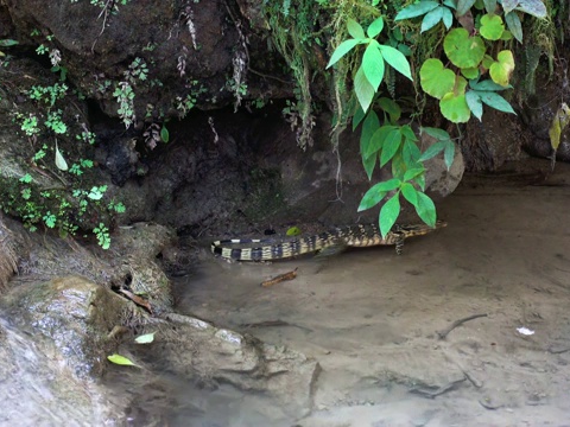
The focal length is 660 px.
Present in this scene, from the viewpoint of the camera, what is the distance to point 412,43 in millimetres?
3994

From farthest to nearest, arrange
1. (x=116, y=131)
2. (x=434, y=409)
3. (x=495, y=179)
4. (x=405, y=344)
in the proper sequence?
(x=495, y=179)
(x=116, y=131)
(x=405, y=344)
(x=434, y=409)

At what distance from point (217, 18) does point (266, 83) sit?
2.22 feet

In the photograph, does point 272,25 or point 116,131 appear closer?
point 272,25

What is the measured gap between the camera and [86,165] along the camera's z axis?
5044mm

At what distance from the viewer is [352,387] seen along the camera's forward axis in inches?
153

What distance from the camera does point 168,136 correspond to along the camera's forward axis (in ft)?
17.9

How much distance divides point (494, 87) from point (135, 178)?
3122 mm

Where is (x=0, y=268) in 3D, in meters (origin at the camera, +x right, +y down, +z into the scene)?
(-1.79, 0.35, 4.19)

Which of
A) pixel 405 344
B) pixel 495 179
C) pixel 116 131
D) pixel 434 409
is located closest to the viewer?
pixel 434 409

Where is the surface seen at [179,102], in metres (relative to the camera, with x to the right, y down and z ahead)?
(-0.81, -0.85, 5.09)

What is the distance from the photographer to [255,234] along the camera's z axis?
605 centimetres

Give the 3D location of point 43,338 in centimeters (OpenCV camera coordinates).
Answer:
(-137, 71, 378)

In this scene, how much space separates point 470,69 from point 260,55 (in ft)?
5.85

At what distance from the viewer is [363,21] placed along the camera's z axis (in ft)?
13.1

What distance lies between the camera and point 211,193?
6.04m

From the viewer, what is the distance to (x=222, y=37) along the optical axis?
190 inches

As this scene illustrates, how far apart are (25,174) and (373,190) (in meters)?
2.41

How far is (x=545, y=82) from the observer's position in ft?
23.2

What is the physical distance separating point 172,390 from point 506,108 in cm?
246

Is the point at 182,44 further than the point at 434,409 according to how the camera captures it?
Yes

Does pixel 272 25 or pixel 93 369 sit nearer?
pixel 93 369

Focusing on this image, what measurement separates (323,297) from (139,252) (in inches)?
58.0
